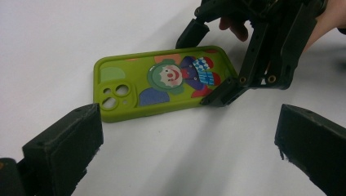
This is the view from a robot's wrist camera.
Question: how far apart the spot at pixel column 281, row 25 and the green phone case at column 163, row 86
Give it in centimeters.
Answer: 11.1

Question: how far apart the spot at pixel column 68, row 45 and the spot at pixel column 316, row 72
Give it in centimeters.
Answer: 31.3

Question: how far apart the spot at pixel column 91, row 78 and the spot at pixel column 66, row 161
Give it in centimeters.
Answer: 14.9

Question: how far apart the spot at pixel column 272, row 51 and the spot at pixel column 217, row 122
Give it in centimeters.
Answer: 8.0

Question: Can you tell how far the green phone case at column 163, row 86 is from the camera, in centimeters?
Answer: 18.1

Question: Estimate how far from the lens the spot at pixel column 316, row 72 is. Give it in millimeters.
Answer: 221

